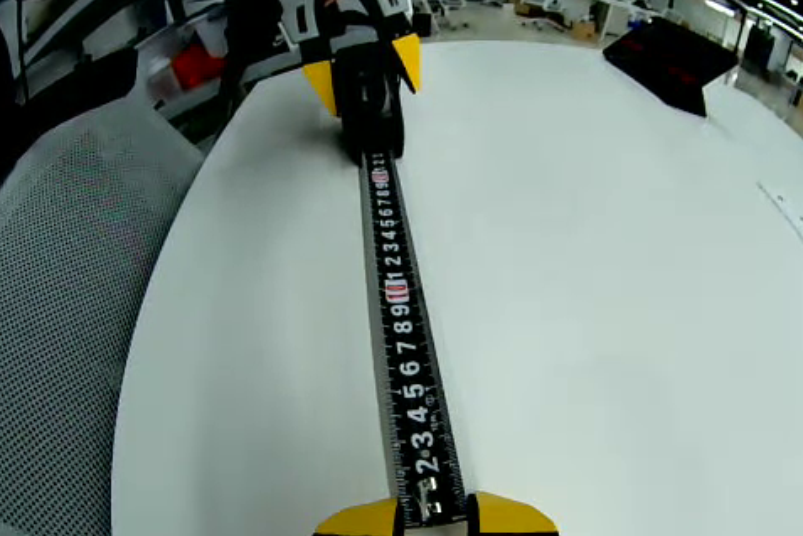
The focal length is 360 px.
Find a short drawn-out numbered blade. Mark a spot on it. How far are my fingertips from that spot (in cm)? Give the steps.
Where the fingertips would meet: at (446, 484), depth ≈ 12.5 cm
Short drawn-out numbered blade: at (430, 489), depth ≈ 11.7 cm
Forward = object depth - fingertip depth = 11.7 - 12.5 = -0.8 cm
Right of the fingertips ≈ -0.6 cm
Down from the fingertips ≈ -0.2 cm
Total distance = √(forward² + right² + down²) = √((-0.8)² + (-0.6)² + (-0.2)²) = 1.0 cm
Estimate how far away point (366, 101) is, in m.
0.214
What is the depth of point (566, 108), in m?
0.290
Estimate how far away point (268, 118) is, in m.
0.328
